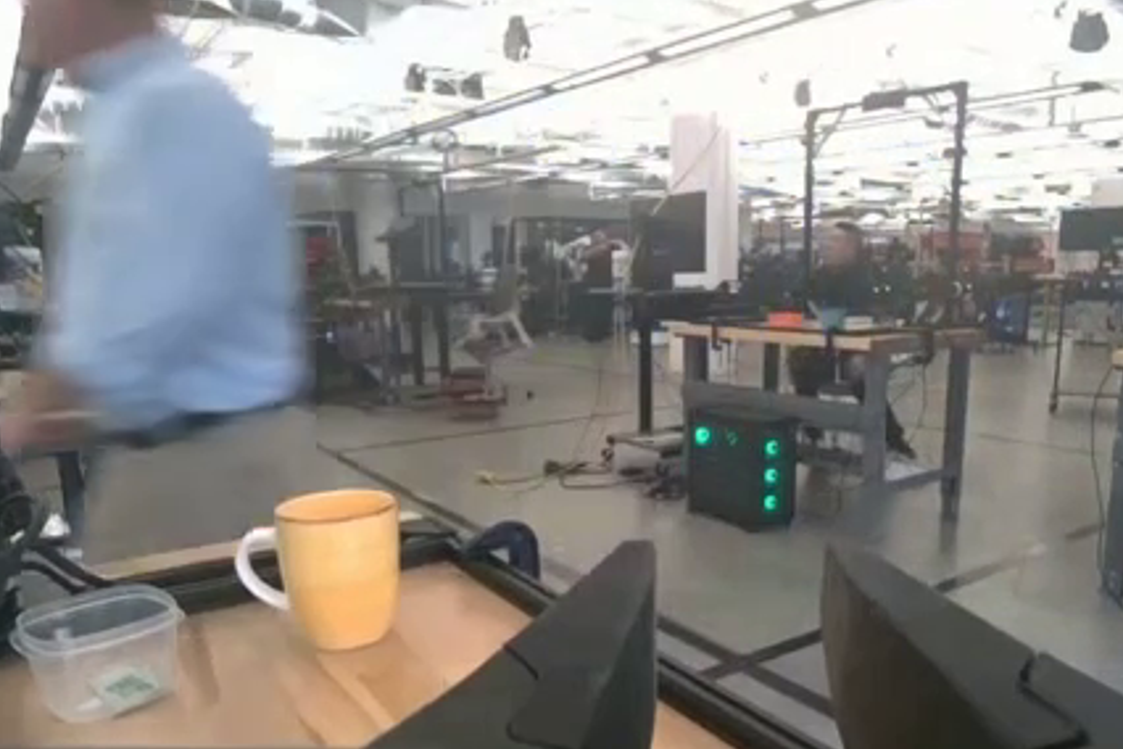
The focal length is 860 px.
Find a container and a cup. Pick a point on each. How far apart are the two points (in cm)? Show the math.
Container: pixel (93, 639), depth: about 52.0 cm
Cup: pixel (333, 534), depth: about 59.5 cm
Gap across the image: about 13.4 cm
Depth gap = 59.5 - 52.0 = 7.5 cm
Total distance = sqrt(gap across the image^2 + depth gap^2) = sqrt(13.4^2 + 7.5^2) = 15.4 cm
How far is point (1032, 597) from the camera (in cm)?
302.8
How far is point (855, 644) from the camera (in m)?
0.092
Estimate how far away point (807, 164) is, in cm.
477.8
